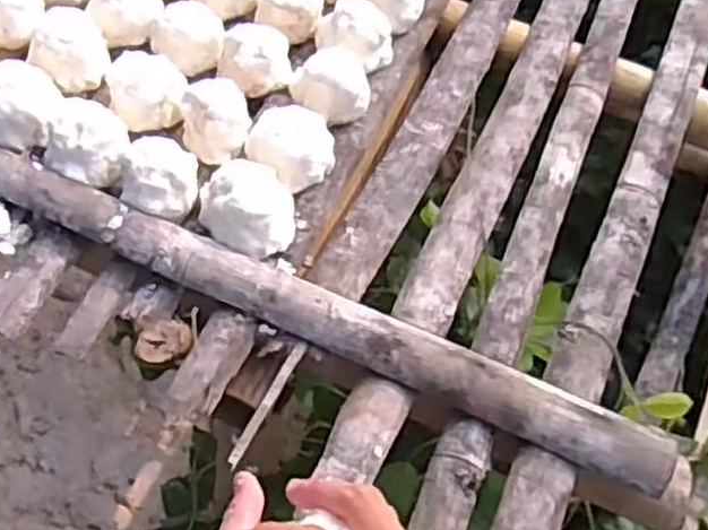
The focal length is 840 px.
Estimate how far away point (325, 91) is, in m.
0.772
